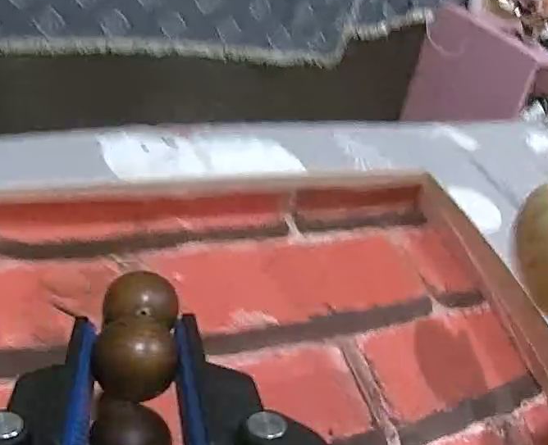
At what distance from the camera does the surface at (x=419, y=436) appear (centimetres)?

Approx. 24.3 centimetres

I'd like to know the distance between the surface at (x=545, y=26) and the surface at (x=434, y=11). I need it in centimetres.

Approx. 52.5 centimetres

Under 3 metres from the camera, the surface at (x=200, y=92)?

Yes

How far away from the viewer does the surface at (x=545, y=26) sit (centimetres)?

Approx. 178.9 centimetres

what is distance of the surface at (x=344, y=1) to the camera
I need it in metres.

Approx. 1.589 metres

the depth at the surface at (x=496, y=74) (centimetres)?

Approx. 164.3 centimetres

